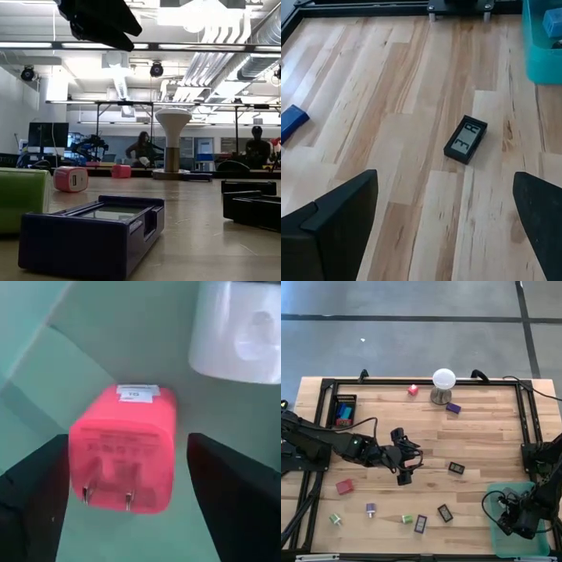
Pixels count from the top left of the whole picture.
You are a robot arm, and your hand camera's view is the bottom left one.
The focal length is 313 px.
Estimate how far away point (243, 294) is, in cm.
8.0
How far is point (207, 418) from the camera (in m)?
0.128
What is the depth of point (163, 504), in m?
0.095
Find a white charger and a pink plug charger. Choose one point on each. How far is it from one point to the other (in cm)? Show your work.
White charger: pixel (252, 320), depth ≈ 8.2 cm
Pink plug charger: pixel (122, 444), depth ≈ 9.3 cm
Difference in the image plane ≈ 4.8 cm
Depth difference = 9.3 − 8.2 = 1.1 cm
Distance = √(difference in the image plane² + depth difference²) = √(4.8² + 1.1²) = 4.9 cm
